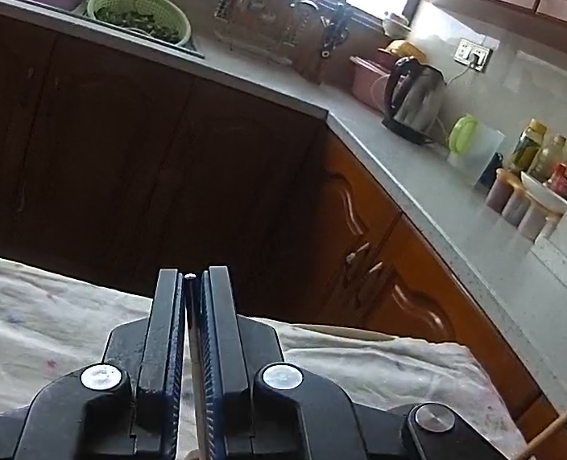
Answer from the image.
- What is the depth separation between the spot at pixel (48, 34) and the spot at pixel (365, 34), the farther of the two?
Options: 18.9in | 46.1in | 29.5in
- 29.5in
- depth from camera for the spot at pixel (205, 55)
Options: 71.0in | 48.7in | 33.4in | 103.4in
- 48.7in
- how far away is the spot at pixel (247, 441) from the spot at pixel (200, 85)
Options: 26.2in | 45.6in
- 45.6in
